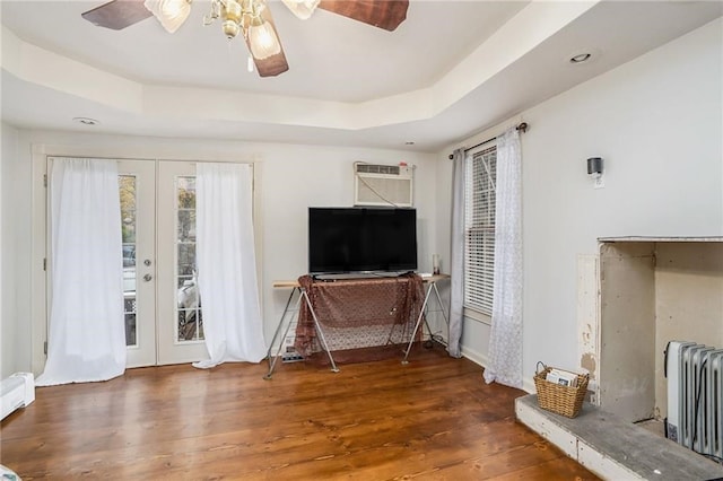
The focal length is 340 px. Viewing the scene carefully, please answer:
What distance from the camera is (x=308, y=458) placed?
2.01 m

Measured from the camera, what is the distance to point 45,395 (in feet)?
9.29

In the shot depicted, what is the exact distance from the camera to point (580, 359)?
2359mm

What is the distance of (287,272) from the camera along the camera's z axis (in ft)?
12.5

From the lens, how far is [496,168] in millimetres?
3182

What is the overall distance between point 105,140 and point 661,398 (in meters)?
5.09

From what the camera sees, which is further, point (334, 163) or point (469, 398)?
point (334, 163)

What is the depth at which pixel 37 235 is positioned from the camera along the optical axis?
319 cm

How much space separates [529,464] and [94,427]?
2.85 metres

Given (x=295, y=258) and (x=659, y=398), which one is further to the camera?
(x=295, y=258)

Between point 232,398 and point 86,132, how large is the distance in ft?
9.47

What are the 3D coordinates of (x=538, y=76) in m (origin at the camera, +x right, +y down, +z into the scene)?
(1.17, -1.08, 2.23)

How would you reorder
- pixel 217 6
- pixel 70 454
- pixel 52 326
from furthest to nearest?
pixel 52 326 → pixel 70 454 → pixel 217 6

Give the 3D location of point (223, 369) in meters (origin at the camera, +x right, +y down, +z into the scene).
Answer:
(-1.38, 1.29, 3.38)

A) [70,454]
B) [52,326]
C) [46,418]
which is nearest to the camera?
[70,454]

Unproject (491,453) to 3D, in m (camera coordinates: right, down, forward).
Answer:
(0.80, 1.30, 2.07)

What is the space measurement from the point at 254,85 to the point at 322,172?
1249mm

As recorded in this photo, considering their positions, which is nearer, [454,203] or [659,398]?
[659,398]

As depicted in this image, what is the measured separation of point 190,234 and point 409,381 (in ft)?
8.74

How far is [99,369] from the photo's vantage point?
10.5ft

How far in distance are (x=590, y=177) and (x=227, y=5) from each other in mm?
2389

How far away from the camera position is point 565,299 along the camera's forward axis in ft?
8.30

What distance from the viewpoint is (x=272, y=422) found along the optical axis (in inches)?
94.9
